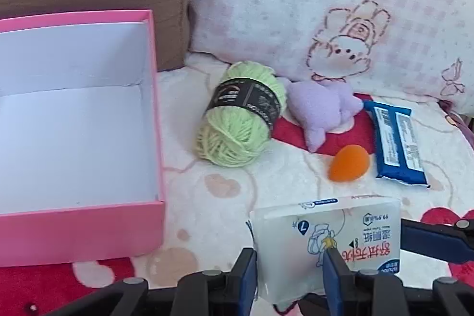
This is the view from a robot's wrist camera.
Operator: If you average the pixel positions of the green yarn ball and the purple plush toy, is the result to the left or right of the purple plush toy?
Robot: Left
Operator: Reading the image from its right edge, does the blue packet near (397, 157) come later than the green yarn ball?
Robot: No
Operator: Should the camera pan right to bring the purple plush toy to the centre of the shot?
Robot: Yes
